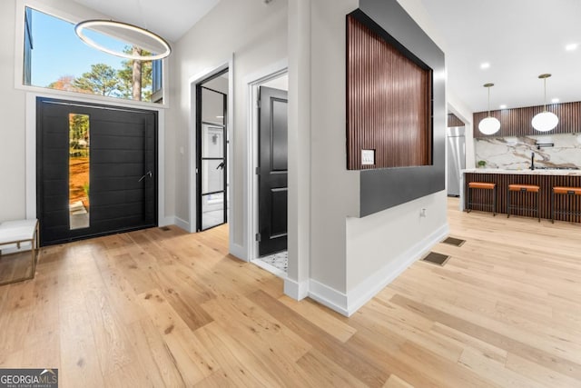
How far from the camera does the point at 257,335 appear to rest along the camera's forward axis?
1.71 meters

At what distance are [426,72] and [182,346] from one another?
3.68 metres

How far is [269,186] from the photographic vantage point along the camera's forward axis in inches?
123

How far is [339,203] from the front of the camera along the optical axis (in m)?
1.97

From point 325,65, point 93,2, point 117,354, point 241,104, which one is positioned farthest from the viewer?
point 93,2

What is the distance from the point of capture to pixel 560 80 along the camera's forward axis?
536 centimetres

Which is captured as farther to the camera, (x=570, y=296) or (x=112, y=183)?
(x=112, y=183)

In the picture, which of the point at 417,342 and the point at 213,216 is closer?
the point at 417,342

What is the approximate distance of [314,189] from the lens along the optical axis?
217 centimetres

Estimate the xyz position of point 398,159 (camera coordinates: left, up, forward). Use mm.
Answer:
(-1065, 341, 2555)

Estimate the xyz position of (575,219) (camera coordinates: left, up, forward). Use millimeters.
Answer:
(-5436, -486, 4930)

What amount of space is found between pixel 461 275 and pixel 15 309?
12.8ft

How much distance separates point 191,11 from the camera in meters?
3.73

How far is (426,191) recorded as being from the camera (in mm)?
2887

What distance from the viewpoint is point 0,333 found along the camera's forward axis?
1.71 metres

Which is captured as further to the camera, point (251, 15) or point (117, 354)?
point (251, 15)

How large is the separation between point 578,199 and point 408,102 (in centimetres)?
488

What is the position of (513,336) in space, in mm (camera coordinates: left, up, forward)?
(-1463, -936, 1694)

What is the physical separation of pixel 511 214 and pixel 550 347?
5.12 metres

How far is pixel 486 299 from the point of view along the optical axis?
217cm

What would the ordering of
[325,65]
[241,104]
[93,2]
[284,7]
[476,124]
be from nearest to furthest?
[325,65], [284,7], [241,104], [93,2], [476,124]

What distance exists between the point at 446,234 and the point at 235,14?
4.31 m

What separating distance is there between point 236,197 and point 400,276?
6.73ft
